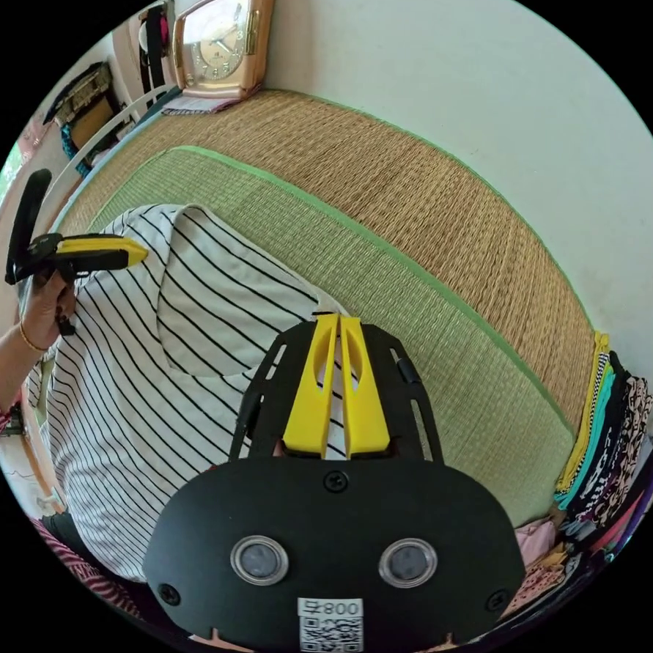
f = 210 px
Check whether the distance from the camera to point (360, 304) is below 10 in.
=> Yes.
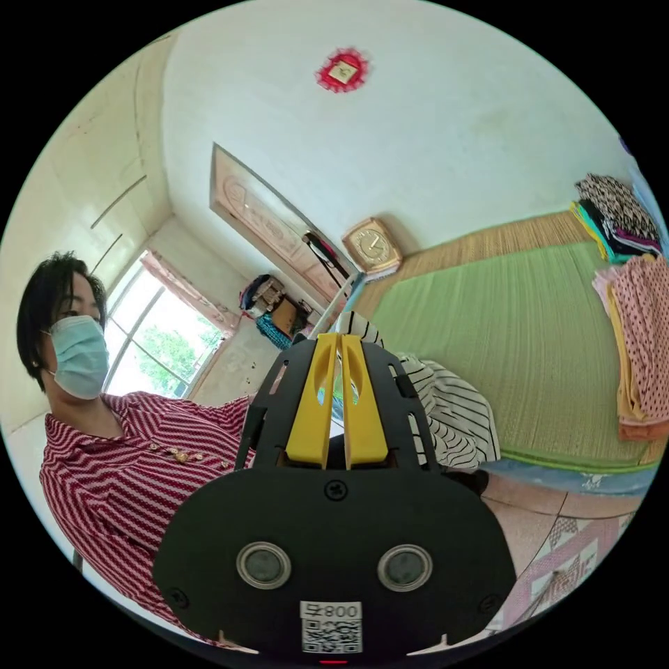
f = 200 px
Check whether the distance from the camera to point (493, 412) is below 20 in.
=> Yes.
